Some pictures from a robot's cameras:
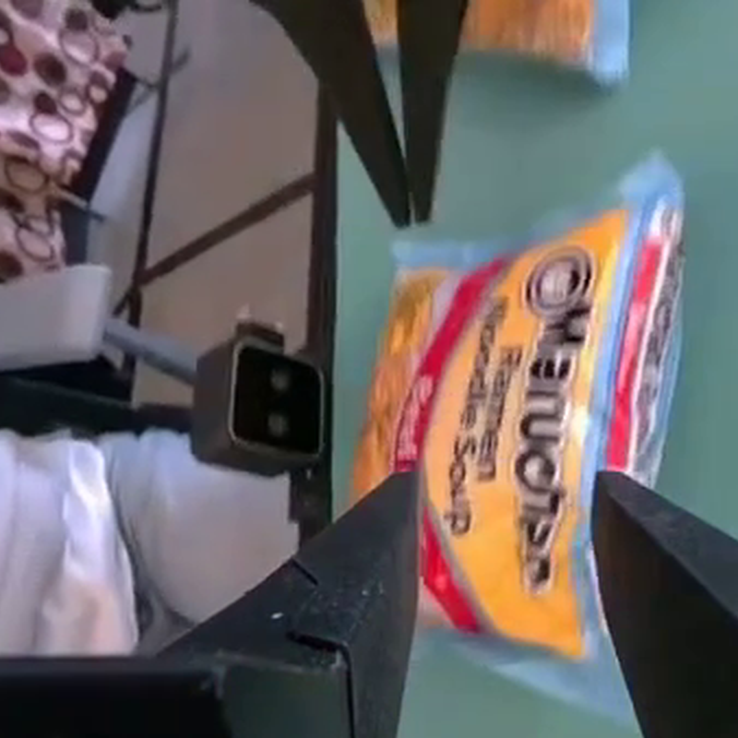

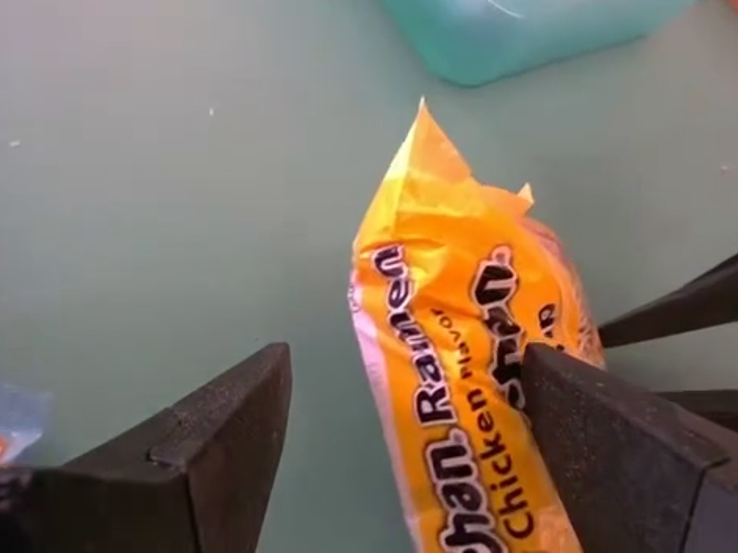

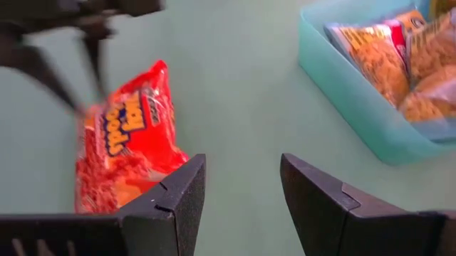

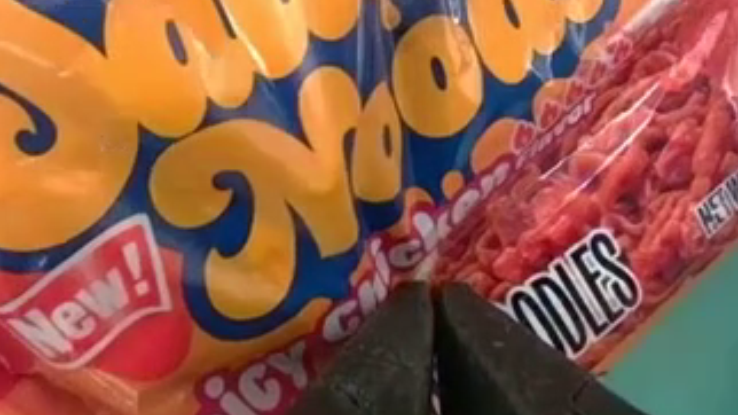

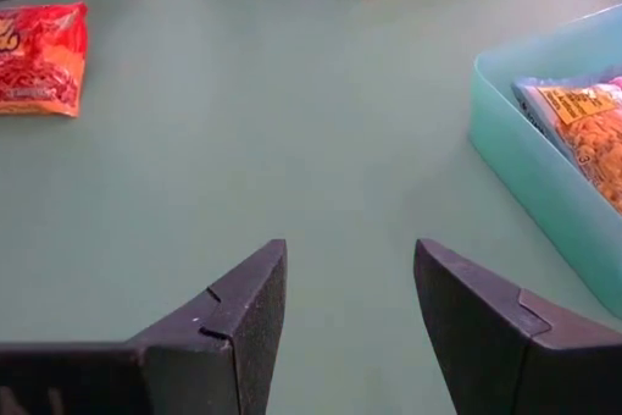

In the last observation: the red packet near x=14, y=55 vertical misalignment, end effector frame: up 0.049 meters
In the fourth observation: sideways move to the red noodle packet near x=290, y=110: left 0.018 meters
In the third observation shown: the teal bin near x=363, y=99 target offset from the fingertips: right 0.112 meters / up 0.007 meters / forward 0.109 meters
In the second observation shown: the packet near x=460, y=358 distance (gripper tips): 0.011 meters
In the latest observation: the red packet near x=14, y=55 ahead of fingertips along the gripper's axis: 0.288 meters
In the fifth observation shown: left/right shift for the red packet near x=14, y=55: left 0.294 meters
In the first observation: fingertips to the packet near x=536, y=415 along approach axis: 0.073 meters
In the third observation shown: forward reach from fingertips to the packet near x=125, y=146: 0.091 meters
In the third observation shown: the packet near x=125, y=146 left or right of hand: left
